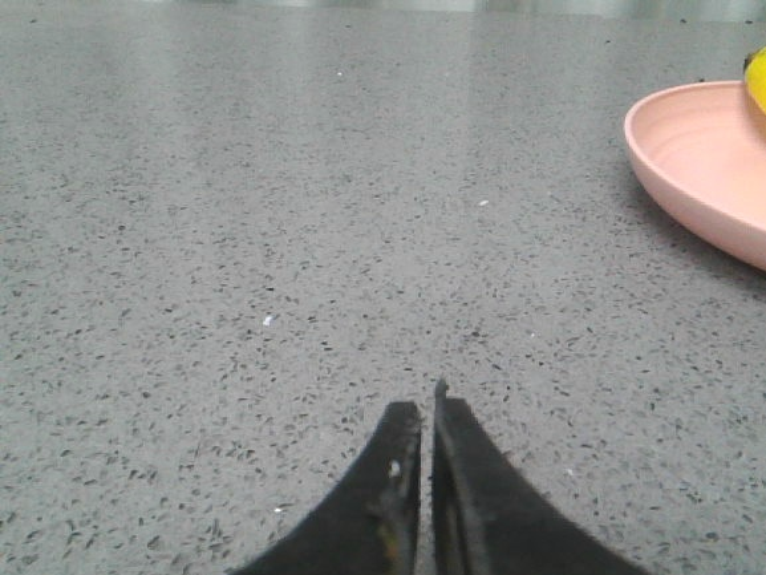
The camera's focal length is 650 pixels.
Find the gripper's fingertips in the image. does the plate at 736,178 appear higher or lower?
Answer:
higher
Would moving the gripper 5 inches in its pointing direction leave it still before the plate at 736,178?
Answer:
yes
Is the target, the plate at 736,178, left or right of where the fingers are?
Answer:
right
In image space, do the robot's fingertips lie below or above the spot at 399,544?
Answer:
above
